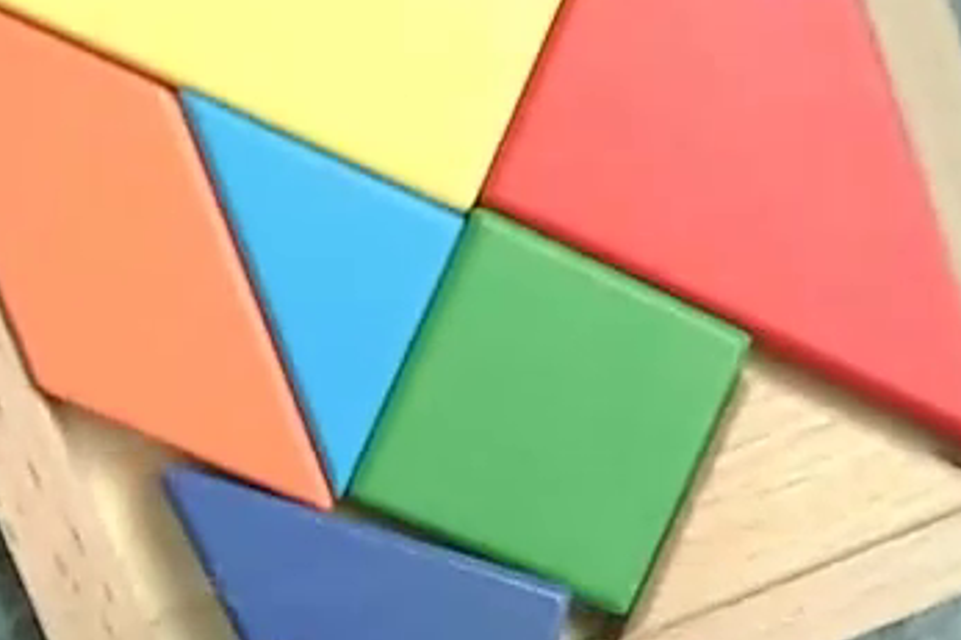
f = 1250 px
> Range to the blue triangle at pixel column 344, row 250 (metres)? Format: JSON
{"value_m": 0.136}
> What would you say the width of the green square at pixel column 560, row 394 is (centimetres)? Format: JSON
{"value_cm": 3.5}
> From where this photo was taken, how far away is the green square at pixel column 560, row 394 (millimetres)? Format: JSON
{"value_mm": 140}
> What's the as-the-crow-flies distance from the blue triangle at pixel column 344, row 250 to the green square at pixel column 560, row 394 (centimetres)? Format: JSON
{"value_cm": 2.9}
